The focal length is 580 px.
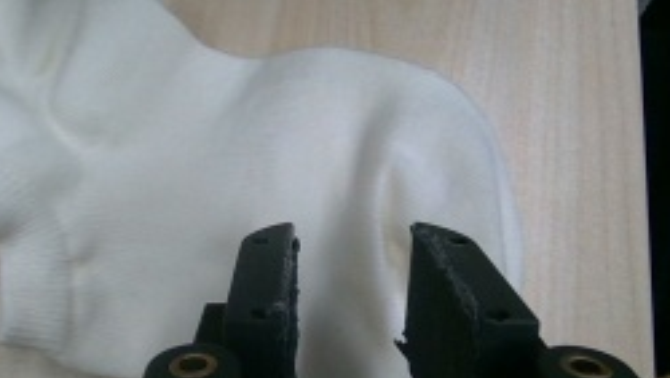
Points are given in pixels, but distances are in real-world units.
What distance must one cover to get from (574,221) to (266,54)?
0.303 feet

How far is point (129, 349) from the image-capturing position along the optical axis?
12.8cm

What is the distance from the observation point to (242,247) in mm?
89

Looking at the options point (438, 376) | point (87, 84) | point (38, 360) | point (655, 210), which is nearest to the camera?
point (438, 376)

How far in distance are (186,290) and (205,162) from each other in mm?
33

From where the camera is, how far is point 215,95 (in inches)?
6.02

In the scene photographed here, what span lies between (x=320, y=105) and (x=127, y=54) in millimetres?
53

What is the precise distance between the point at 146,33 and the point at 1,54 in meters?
0.04

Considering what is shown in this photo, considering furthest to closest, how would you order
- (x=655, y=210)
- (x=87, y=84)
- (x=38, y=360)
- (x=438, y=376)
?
(x=655, y=210) > (x=87, y=84) > (x=38, y=360) > (x=438, y=376)

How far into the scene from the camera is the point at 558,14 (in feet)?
0.58

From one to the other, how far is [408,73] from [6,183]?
9.8 cm

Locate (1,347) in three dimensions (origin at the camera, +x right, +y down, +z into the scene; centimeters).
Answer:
(-7.6, 3.6, 12.5)

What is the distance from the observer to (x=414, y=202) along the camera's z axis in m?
0.14

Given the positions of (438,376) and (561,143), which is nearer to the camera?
(438,376)

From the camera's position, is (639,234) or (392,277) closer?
(392,277)

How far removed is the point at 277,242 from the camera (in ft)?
0.30

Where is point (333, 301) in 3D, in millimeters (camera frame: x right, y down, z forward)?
(0, 26, 134)

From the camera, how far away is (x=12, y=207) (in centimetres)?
12.1

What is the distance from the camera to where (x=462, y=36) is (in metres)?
0.17

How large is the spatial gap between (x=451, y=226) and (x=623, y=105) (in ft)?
0.25

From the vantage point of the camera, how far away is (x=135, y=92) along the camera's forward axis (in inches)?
5.91

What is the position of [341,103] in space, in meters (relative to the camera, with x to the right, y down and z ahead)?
(0.001, -0.021, 0.150)

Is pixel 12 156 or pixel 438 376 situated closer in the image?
pixel 438 376
